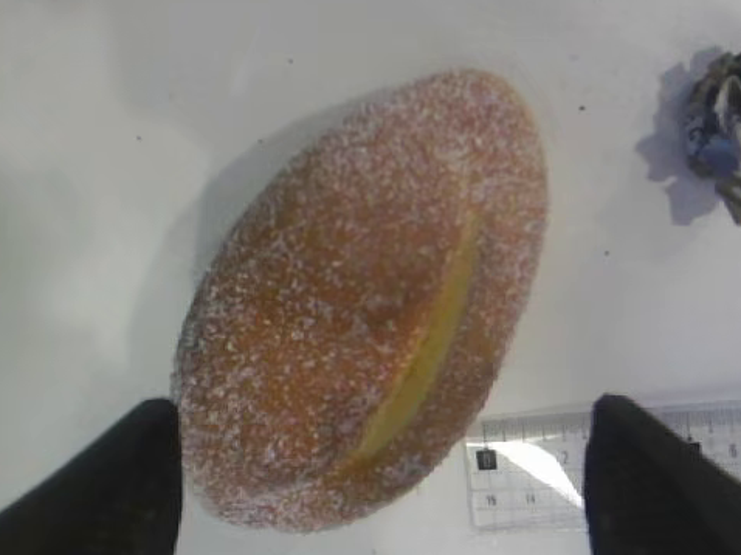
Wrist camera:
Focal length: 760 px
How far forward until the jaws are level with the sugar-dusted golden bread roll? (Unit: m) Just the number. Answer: 0.022
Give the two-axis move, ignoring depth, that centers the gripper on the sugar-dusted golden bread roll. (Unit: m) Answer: left: 0.005, up: 0.013
